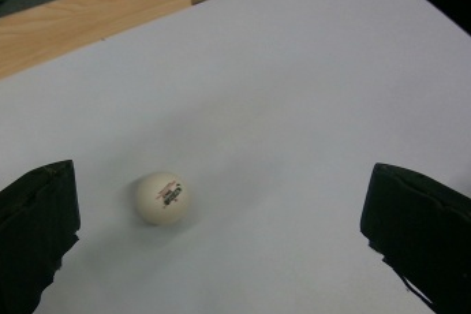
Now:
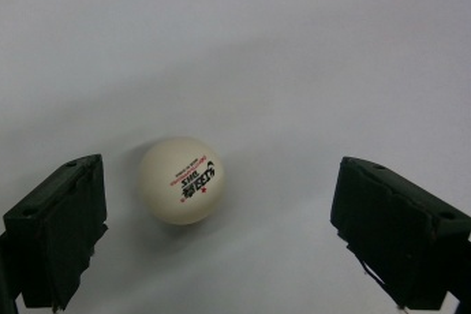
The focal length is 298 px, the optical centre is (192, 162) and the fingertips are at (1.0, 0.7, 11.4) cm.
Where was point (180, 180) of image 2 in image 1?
[161, 195]
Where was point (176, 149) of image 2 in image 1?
[158, 178]
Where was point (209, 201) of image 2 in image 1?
[180, 207]
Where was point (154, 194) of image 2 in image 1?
[146, 206]
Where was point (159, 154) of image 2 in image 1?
[147, 183]
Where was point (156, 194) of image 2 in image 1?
[147, 206]
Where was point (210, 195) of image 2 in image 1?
[181, 203]
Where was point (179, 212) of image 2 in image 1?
[161, 215]
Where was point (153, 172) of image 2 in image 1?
[145, 193]
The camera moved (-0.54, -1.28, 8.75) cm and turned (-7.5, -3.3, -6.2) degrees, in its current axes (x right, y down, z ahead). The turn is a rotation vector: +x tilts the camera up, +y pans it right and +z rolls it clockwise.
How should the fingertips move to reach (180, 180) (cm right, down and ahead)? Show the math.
Same point in image 1: (161, 195)
Lens distortion: small
With the camera's turn undone = (161, 195) rotated by (7.5, 3.3, 6.2) degrees = (177, 153)
Shift in y = 153 - 180 = -27 px
Pixels from centre = 153 - 162 = -9 px
Depth = (focal length * move down - pixels from centre * move ahead) / shift = (298 * (-1.28) - (-9) * 8.75) / (-27) = (-381.44 - (-78.75)) / (-27) = -302.69 / (-27) = 11.2 cm
Right of the camera = (x - centre x) * depth / focal length = (180 - 192) * 11.2 / 298 = -0.5 cm
Down from the camera = (y - centre y) * depth / focal length = (180 - 162) * 11.2 / 298 = 0.7 cm
From the fingertips = (right, down, depth) - fingertips = (-0.5, 0.7, 11.2) - (1.0, 0.7, 11.4) = (-1.5, 0.0, -0.2) cm
Would closing now pinch that exact spot? yes
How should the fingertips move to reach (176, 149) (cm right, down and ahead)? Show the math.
Same point in image 1: (158, 178)
Lens distortion: small
With the camera's turn undone = (158, 178) rotated by (7.5, 3.3, 6.2) degrees = (176, 136)
Shift in y = 136 - 149 = -13 px
Pixels from centre = 136 - 162 = -26 px
Depth = (focal length * move down - pixels from centre * move ahead) / shift = (298 * (-1.28) - (-26) * 8.75) / (-13) = (-381.44 - (-227.5)) / (-13) = -153.94 / (-13) = 11.8 cm
Right of the camera = (x - centre x) * depth / focal length = (176 - 192) * 11.8 / 298 = -0.6 cm
Down from the camera = (y - centre y) * depth / focal length = (149 - 162) * 11.8 / 298 = -0.5 cm
From the fingertips = (right, down, depth) - fingertips = (-0.6, -0.5, 11.8) - (1.0, 0.7, 11.4) = (-1.6, -1.2, 0.4) cm
Would closing now pinch that exact spot? maybe
